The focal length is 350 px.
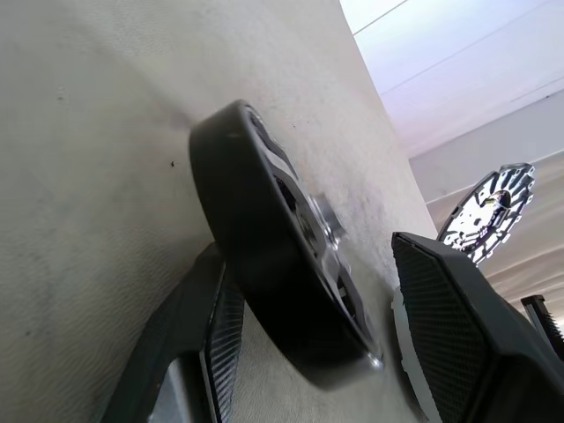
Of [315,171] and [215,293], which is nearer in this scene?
[215,293]

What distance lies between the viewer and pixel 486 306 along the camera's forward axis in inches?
2.50

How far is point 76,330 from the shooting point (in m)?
0.07

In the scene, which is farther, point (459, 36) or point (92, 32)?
point (459, 36)

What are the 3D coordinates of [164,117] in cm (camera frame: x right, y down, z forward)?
(-3.7, -3.0, 10.9)

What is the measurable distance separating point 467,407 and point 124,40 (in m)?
0.13

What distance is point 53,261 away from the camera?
6.8 centimetres

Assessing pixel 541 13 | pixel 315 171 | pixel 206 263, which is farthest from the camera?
pixel 541 13

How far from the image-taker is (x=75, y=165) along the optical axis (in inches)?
3.10

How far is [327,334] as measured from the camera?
2.59 inches

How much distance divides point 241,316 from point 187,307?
0.03 metres

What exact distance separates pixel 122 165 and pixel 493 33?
1219 millimetres

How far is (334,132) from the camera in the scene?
29.3cm

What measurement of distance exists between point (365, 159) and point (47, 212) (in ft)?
1.05

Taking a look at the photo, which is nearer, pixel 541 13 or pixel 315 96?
pixel 315 96

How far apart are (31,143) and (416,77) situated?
1243 mm

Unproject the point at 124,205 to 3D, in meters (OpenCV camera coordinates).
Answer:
(-0.039, -0.002, 0.085)

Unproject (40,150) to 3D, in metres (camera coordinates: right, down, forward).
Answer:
(-0.052, -0.013, 0.074)

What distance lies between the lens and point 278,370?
4.10 inches

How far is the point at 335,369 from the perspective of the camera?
0.07 metres

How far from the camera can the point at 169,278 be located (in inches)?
3.35

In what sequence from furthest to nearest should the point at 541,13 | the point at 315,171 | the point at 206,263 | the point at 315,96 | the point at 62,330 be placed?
the point at 541,13
the point at 315,96
the point at 315,171
the point at 206,263
the point at 62,330

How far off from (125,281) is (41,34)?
0.07 m
